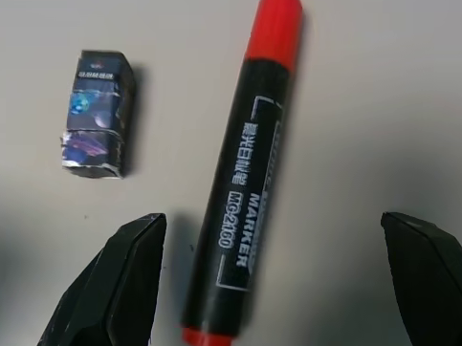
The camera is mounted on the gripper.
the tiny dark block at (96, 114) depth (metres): 0.128
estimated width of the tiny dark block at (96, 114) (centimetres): 2.1
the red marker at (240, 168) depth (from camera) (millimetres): 122
